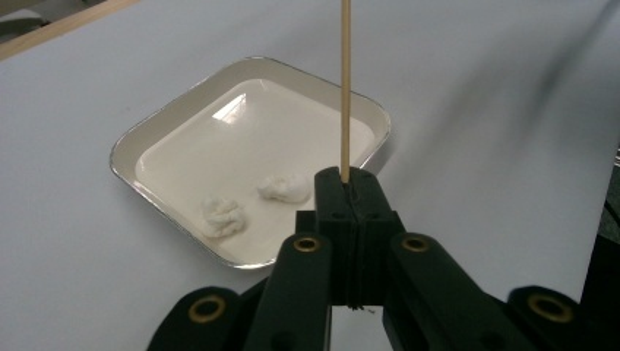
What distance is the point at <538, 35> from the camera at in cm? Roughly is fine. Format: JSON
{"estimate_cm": 31}
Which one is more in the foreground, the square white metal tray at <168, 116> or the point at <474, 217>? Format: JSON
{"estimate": "point at <474, 217>"}
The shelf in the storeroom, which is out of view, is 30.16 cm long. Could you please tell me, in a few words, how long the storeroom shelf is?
30.16 cm
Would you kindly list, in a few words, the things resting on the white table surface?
A white tray holding two white lumps
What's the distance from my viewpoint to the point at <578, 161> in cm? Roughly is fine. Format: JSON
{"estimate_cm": 21}
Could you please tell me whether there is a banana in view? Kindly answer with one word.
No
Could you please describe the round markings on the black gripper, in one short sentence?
The black gripper has round, brass-coloured rings on it.
